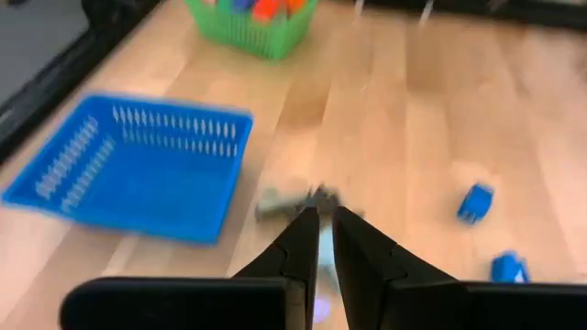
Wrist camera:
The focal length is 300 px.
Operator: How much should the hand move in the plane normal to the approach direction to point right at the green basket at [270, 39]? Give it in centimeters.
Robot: Move 4.3 centimeters to the left and 8.0 centimeters up.
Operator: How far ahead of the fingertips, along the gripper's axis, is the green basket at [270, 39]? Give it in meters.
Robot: The green basket at [270, 39] is 0.297 meters ahead.
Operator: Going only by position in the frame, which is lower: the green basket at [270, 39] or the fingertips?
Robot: The fingertips are lower in the frame.
